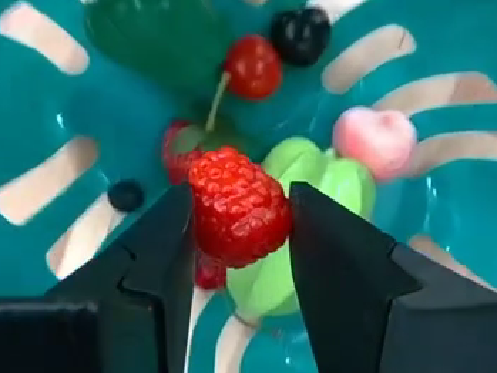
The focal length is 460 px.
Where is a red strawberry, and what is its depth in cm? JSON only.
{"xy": [177, 160], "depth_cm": 17.4}
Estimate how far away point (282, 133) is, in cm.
20.2
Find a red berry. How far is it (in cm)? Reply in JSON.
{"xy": [242, 214], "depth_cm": 9.8}
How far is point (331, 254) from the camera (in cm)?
7.6
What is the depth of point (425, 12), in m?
0.149
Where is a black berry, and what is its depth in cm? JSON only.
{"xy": [299, 27], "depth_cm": 18.3}
